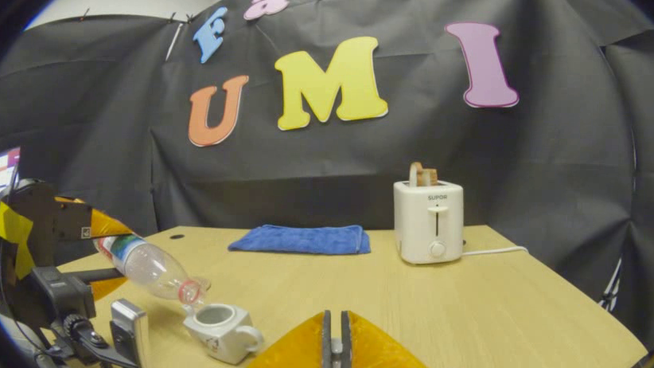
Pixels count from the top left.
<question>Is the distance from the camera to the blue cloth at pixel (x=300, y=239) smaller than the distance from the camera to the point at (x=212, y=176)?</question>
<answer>yes</answer>
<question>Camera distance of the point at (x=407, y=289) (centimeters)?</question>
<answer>approx. 34.9 centimeters</answer>
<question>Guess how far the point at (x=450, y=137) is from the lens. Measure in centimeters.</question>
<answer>approx. 58.6 centimeters</answer>
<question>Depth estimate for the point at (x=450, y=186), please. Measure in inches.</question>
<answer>approx. 17.2 inches</answer>
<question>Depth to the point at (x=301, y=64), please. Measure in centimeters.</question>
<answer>approx. 77.1 centimeters</answer>
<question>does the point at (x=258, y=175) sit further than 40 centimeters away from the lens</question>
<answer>yes</answer>
